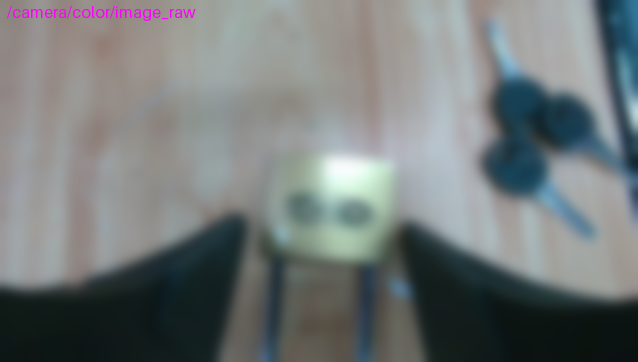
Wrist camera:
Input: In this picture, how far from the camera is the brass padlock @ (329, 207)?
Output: 0.139 meters
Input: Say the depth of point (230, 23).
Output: 0.168 meters
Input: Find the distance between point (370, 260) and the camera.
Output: 0.139 meters
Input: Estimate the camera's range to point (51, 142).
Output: 0.157 meters
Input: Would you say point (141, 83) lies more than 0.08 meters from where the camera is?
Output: yes
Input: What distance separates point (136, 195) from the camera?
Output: 0.154 meters
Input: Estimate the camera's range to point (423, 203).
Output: 0.156 meters
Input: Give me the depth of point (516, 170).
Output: 0.153 meters
